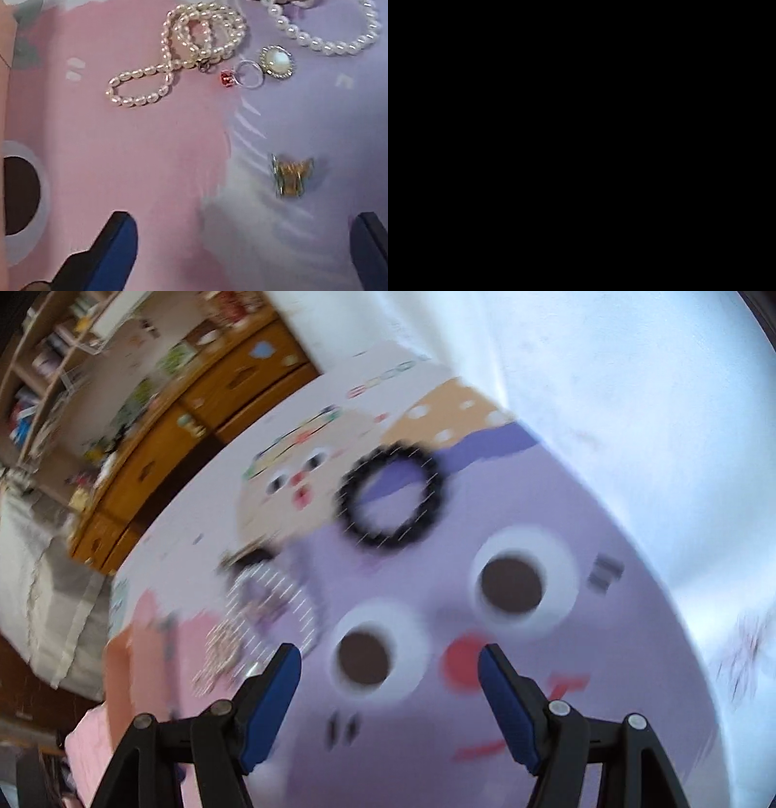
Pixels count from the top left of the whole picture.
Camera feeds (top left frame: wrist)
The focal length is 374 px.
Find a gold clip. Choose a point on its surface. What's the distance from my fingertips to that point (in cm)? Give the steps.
Where the fingertips would meet: pixel (238, 220), depth ≈ 13.1 cm
Gold clip: pixel (291, 176), depth ≈ 16.7 cm
Ahead = object depth - fingertip depth = 16.7 - 13.1 = 3.6 cm
Right of the fingertips ≈ 2.4 cm
Down from the fingertips ≈ -1.1 cm
Straight-line distance = √(ahead² + right² + down²) = √(3.6² + 2.4² + (-1.1)²) = 4.5 cm
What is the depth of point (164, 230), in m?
0.16
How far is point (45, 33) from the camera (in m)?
0.21
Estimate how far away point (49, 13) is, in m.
0.21
